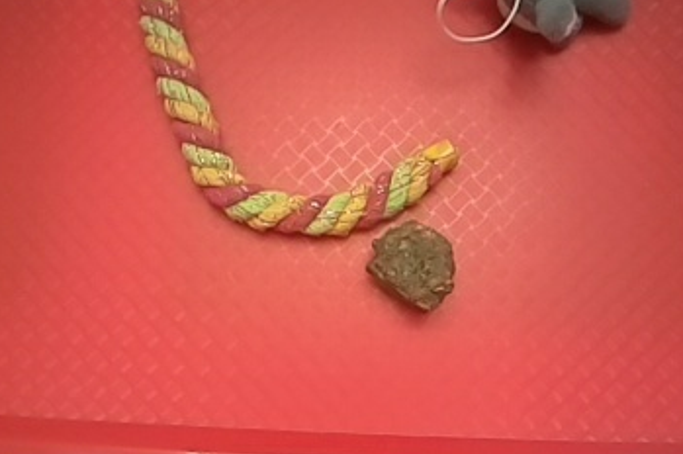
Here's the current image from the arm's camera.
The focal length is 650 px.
the rock at (413,263) measured width (millimeters): 36
the rock at (413,263) z distance from camera (millimeters): 261
